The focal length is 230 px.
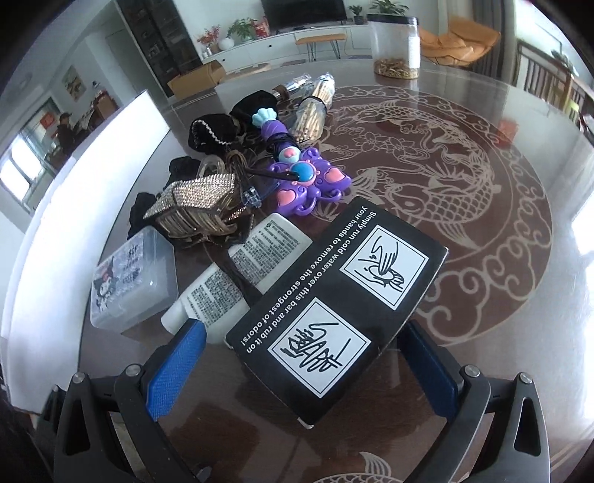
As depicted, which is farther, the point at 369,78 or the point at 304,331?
the point at 369,78

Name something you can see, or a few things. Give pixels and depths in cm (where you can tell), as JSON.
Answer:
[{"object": "purple toy", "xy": [304, 182]}, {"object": "clear jar", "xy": [395, 48]}, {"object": "clear plastic case", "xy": [132, 279]}, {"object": "white bottle", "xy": [261, 254], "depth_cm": 12.5}, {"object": "black box", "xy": [336, 308], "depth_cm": 9.1}]

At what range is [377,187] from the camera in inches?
6.31

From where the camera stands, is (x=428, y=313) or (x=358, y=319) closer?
(x=358, y=319)

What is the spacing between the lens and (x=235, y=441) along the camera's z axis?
97mm

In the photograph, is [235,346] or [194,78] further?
[194,78]

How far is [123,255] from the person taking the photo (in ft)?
0.445

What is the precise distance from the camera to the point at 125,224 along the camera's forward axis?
8.49 inches

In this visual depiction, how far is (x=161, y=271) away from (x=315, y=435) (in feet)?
0.449

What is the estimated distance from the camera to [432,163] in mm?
161

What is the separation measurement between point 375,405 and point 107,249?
0.306 m

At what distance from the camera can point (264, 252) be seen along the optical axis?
0.414 ft

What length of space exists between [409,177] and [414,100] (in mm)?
164

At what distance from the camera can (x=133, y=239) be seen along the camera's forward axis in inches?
5.48

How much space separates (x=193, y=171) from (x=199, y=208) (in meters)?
0.073

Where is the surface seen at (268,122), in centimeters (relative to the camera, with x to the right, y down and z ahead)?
(-2.7, -11.6, 17.4)

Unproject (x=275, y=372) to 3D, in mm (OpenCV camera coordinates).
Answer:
(-10, 47, 84)

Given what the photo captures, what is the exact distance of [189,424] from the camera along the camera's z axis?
4.12 inches
